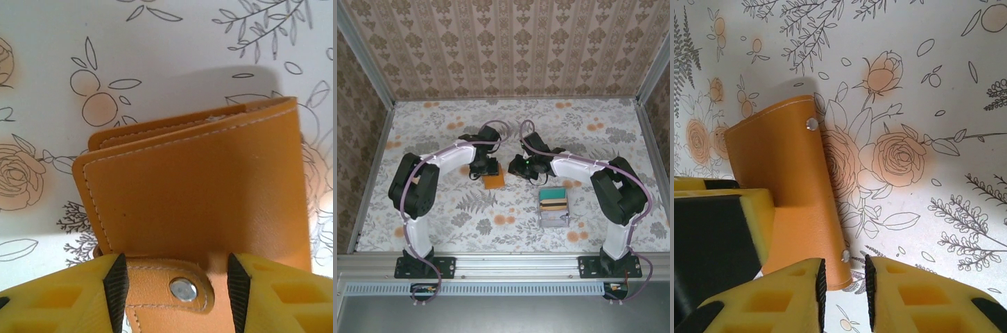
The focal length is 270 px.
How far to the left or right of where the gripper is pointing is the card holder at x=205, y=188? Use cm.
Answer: Right 0.9 centimetres
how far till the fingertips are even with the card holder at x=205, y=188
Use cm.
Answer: Roughly 0.5 centimetres
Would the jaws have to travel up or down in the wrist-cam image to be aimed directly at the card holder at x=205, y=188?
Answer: Up
